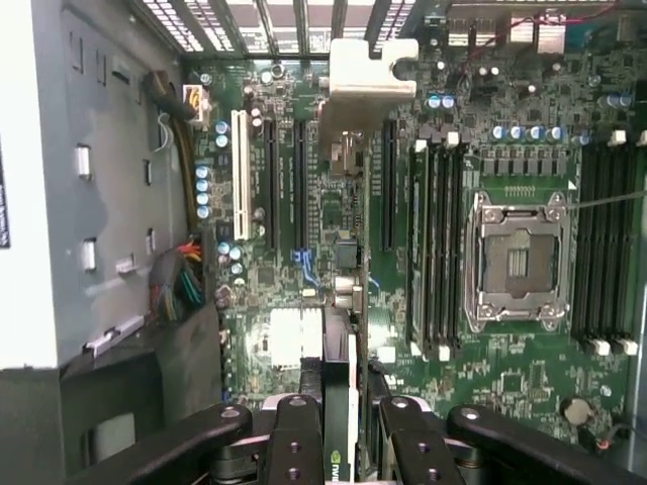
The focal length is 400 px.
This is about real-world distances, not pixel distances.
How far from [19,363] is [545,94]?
13.11 inches

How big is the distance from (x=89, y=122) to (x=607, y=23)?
31.0 centimetres

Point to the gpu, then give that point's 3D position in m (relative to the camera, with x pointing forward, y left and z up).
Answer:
(340, 398), at (0.123, -0.005, -0.047)

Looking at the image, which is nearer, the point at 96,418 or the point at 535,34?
the point at 96,418

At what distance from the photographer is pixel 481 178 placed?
0.28 metres

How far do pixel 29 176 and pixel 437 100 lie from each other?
0.23 metres

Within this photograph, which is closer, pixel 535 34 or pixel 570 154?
pixel 535 34

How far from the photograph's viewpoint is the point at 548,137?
0.912ft

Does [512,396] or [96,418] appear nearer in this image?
[96,418]

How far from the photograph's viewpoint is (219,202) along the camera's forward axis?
28.0 cm

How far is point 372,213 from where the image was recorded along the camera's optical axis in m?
0.28

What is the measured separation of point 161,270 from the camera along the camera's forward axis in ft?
0.73

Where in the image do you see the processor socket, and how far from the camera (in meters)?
(516,263), 0.287 meters

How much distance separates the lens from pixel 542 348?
0.970 ft

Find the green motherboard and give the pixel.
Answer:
(526, 384)

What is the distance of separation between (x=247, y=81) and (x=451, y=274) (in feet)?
0.65

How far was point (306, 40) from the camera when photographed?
0.808 feet

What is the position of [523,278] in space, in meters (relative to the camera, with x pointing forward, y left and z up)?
(0.287, -0.146, -0.023)

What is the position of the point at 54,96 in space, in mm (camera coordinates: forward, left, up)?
(142, 97, 55)

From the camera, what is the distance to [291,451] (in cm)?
8.4
